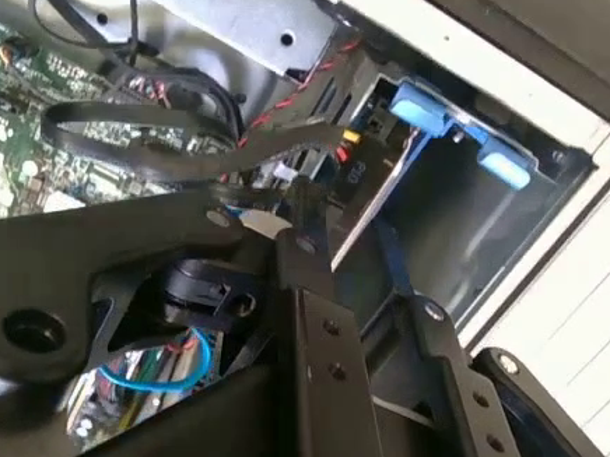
Along the camera's viewing axis, the point at (x=321, y=31) is 21.1 cm out.
Of the two, the point at (x=515, y=41) and the point at (x=529, y=351), the one nearest the camera is the point at (x=515, y=41).
Measured from the camera, the point at (x=440, y=39) is 14.4 cm away.
Measured from the camera, the farther of the point at (x=280, y=140) and the point at (x=67, y=154) is the point at (x=67, y=154).
Straight-line distance, the point at (x=515, y=41) to the point at (x=321, y=31): 8.7 cm.
Looking through the camera, the point at (x=126, y=243) is about 9.2 cm away.
